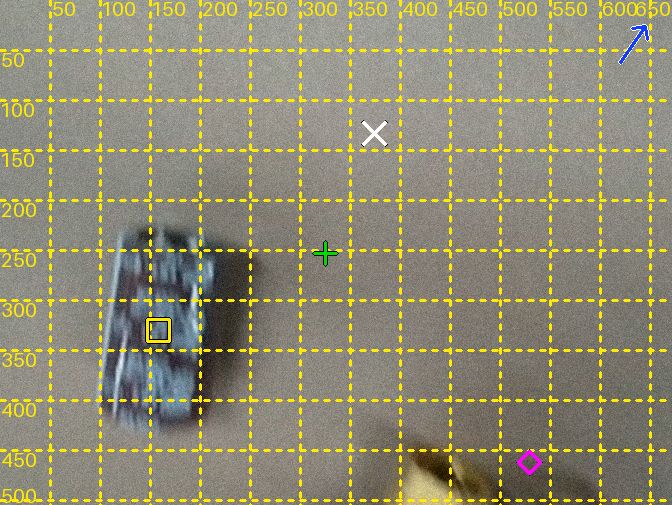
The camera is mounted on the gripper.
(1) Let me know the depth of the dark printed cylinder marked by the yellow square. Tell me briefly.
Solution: Estimated at 22.0 cm.
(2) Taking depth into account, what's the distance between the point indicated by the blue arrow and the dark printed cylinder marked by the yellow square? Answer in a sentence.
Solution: The distance is about 13.6 cm.
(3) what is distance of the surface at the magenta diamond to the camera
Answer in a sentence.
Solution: The depth is 23.5 cm.
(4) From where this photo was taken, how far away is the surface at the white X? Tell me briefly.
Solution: 22.8 cm from the camera.
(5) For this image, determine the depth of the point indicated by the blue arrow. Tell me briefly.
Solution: Maybe 21.4 cm.
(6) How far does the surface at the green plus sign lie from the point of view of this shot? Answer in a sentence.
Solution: The depth is 23.5 cm.
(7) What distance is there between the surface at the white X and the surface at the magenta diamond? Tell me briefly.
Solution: About 9.5 cm apart.
